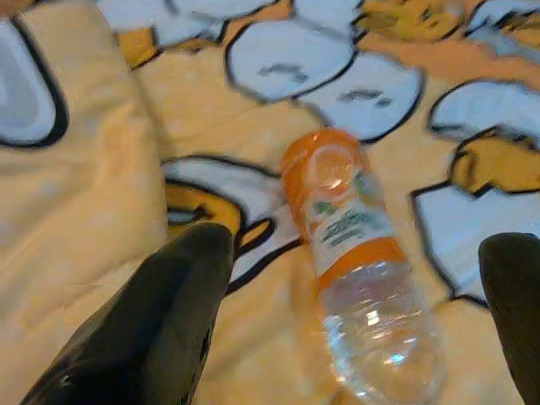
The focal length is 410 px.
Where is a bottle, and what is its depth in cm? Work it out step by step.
Location: (381, 335)
Opposite edges: (321, 304), (410, 280)
Size in the image = √((410 − 321)² + (304 − 280)²) = 92 px
Physical size ≈ 4.7 cm
Distance = focal length × physical size ÷ size in the image = 410 × 4.7 ÷ 92 = 20.9 cm
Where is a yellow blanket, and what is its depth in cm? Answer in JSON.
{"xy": [483, 80], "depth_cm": 38.4}
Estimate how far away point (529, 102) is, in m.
0.37
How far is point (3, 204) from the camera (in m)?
0.19
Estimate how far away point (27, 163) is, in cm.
20.1
